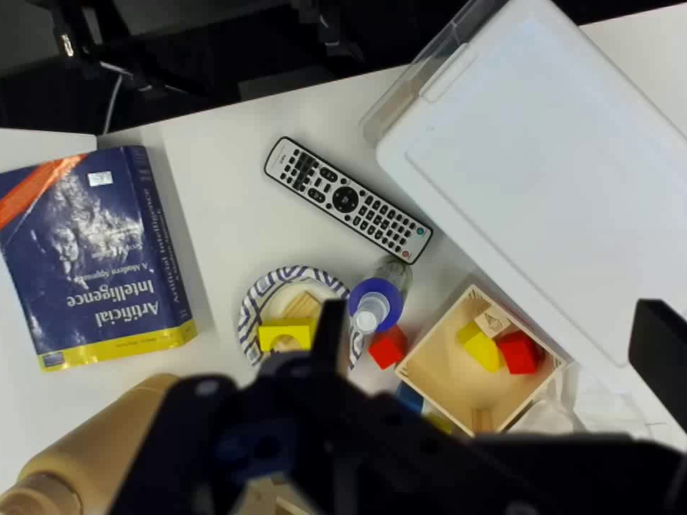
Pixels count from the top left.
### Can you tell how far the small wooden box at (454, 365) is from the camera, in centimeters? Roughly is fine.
Around 64 cm.

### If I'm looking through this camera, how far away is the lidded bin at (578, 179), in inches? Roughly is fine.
Around 18 in.

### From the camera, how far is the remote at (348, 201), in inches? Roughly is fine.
Around 24 in.

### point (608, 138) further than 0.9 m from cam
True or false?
False.

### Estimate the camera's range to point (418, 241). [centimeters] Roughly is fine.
Around 60 cm.

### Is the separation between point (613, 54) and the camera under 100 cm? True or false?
True.

